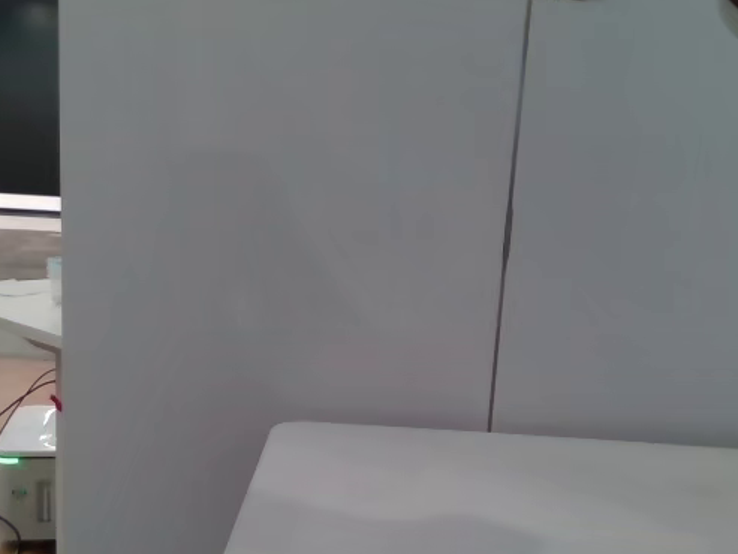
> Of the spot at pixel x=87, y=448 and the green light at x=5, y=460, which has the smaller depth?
spot at pixel x=87, y=448
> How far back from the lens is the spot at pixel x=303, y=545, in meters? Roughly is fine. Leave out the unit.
0.57
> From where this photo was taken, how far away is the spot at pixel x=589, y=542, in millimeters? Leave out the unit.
610
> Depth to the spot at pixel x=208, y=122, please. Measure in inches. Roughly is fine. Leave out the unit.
31
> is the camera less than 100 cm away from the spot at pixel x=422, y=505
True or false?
True.
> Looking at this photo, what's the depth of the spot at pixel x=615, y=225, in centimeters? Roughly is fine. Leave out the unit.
80
